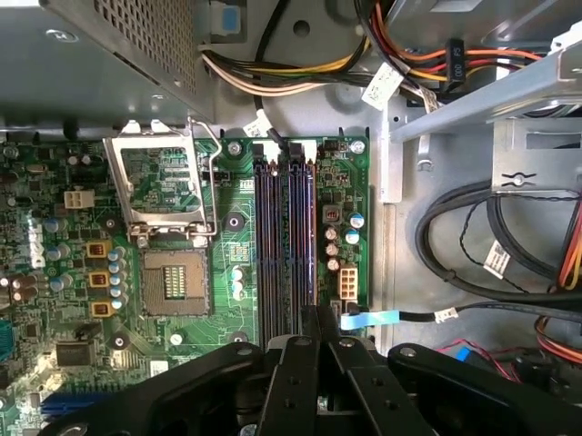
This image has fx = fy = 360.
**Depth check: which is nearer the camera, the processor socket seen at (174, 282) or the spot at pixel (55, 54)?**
The closer one is the spot at pixel (55, 54).

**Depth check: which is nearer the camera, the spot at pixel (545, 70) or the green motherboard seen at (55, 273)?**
The closer one is the spot at pixel (545, 70).

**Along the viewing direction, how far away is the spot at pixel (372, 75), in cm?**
Estimated at 20.4 centimeters.

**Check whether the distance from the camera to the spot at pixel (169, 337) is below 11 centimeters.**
No.

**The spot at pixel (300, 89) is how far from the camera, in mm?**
It's about 212 millimeters away.

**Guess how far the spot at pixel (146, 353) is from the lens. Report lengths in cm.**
Depth: 22.6 centimeters.

